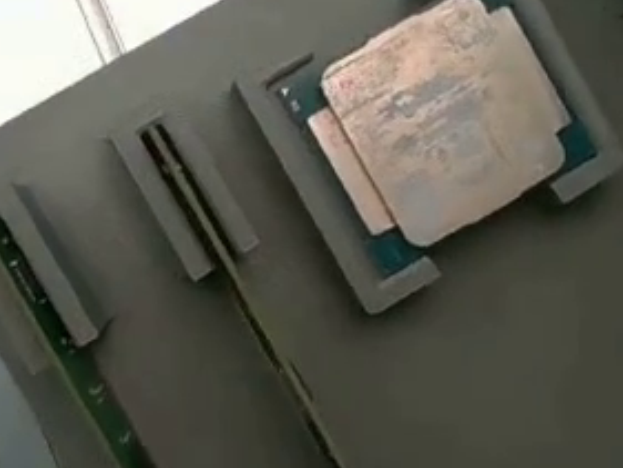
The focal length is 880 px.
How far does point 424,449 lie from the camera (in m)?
0.200

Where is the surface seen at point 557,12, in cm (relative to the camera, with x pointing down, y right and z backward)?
(-5.0, 5.4, -20.7)

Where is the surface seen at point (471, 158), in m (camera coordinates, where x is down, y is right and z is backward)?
(-0.016, 0.032, -0.188)

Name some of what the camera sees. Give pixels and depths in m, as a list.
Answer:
- grey holder [577, 369]: 0.207 m
- ram [72, 353]: 0.169 m

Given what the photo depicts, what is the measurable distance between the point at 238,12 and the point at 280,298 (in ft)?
0.211

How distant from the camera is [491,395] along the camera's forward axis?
0.203m

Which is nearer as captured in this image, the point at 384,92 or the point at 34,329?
the point at 34,329

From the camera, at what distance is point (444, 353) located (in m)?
0.201

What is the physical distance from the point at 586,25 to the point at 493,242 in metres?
0.054

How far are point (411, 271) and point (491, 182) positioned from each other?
0.025 m

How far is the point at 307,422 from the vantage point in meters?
0.192

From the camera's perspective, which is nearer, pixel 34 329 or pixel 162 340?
pixel 34 329

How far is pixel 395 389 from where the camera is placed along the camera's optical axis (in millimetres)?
199

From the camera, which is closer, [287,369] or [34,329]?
[34,329]

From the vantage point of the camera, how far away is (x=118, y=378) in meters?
0.189

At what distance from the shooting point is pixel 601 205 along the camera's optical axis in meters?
0.208

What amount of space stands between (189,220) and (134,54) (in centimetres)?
4.6

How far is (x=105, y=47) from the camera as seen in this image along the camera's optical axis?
19.8 cm
